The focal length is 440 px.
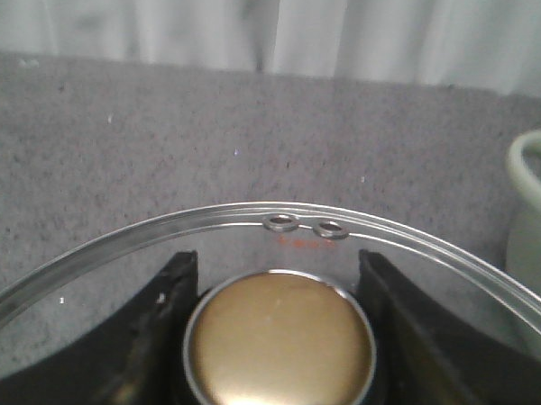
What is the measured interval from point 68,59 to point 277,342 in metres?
0.604

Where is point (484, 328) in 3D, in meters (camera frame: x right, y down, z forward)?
(0.128, 0.075, 0.271)

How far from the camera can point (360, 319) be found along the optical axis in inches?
3.26

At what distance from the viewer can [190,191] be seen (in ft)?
1.217

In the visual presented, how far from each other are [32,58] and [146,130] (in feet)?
0.825

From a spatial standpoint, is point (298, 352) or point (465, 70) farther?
point (465, 70)

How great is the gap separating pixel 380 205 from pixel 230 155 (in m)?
0.145

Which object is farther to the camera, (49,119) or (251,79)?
(251,79)

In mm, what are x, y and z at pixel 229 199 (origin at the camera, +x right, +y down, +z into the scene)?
(-34, -3, 364)

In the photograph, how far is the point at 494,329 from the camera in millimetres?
271

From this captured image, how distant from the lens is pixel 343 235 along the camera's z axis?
0.686ft

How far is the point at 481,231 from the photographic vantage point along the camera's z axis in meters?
0.343

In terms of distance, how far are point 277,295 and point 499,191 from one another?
0.355 m

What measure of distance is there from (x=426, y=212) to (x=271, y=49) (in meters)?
0.298

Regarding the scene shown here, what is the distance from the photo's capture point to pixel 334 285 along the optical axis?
0.095 meters

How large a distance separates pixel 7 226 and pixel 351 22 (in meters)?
0.399

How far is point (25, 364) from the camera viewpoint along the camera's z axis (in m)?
0.249

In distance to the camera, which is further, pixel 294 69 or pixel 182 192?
pixel 294 69

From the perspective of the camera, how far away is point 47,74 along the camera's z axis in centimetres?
54.2

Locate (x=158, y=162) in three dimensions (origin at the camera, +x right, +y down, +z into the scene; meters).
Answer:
(-0.101, -0.036, 0.401)

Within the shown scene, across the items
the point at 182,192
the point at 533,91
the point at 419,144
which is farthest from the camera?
the point at 533,91

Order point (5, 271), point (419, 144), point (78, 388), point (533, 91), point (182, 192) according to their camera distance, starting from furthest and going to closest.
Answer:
point (533, 91) → point (419, 144) → point (182, 192) → point (5, 271) → point (78, 388)

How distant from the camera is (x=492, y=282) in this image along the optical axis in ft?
0.608
